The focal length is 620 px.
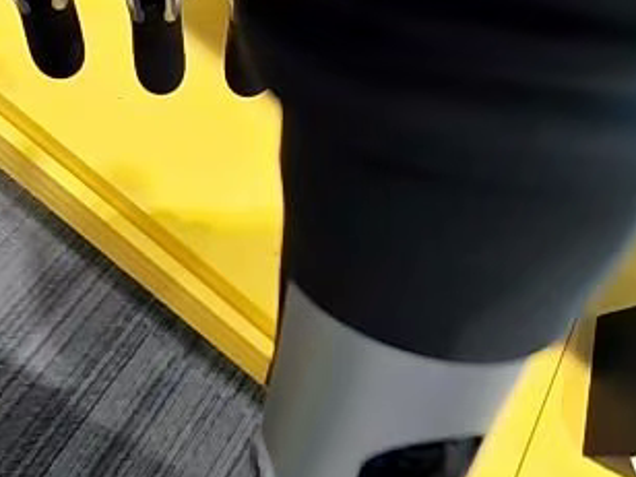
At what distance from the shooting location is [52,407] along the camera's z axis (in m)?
0.485

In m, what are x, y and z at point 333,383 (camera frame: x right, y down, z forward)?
(0.001, 0.015, 0.067)

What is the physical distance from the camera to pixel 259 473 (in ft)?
0.257

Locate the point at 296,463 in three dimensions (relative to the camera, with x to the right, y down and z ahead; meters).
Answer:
(-0.003, 0.026, 0.072)

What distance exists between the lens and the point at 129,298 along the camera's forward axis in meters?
0.540

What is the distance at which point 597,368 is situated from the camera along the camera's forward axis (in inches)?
14.73

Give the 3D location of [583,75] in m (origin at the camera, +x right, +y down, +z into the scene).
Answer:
(0.020, -0.013, 0.052)

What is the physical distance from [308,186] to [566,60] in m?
0.024

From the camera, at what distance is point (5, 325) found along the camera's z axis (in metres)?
0.492

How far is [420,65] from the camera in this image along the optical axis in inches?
2.10

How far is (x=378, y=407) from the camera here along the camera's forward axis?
0.219 ft

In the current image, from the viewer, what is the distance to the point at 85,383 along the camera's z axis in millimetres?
501

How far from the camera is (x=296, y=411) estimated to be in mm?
71
